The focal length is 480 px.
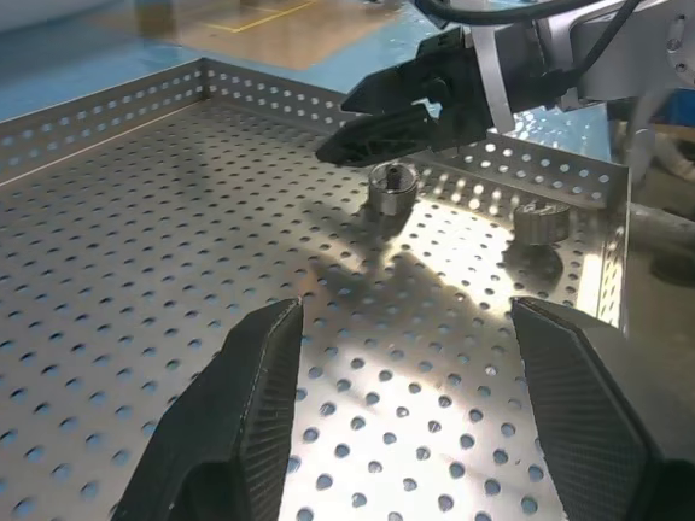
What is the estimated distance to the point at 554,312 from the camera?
88mm

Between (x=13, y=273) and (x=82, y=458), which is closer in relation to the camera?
(x=82, y=458)

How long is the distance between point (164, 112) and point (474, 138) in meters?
0.298

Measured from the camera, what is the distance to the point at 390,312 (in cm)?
25.7

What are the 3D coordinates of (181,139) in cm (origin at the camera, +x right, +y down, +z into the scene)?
(-14.0, -10.3, 40.5)

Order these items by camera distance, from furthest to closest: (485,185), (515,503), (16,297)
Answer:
(485,185) > (16,297) > (515,503)

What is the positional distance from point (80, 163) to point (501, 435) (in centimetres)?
34.6

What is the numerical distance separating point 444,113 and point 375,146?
48 millimetres

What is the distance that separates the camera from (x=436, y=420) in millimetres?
203

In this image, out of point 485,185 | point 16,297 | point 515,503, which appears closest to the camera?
point 515,503

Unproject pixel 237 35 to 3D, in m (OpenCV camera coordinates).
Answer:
(-0.152, -0.311, 0.659)

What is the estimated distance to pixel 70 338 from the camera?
0.762ft

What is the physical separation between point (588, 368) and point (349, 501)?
5.18 inches

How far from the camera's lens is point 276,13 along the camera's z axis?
78.2cm

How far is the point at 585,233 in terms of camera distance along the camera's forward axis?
32.5 cm

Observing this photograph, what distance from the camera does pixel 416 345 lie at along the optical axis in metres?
0.238

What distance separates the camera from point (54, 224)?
30.0 centimetres

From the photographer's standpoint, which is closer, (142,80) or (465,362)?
(465,362)

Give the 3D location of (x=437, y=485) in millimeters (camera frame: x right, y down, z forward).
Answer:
(35, 87, 179)

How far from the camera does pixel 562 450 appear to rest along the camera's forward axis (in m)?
0.078

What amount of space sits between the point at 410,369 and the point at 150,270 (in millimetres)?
160

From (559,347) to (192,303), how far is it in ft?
0.694

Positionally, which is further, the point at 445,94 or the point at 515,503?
the point at 445,94
